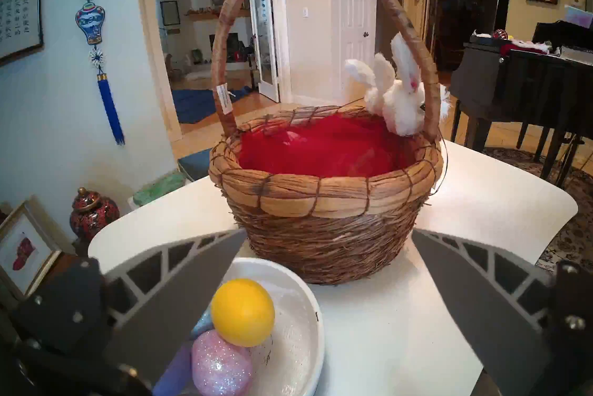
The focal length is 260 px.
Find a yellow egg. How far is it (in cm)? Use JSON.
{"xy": [242, 308], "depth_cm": 15.1}
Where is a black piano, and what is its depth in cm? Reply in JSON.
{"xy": [549, 92], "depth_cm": 92.7}
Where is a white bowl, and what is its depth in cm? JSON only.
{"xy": [289, 359], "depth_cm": 17.9}
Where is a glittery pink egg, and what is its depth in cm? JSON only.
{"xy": [221, 364], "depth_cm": 13.9}
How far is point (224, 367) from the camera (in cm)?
13.8
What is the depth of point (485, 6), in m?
3.824
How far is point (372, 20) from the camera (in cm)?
360.0
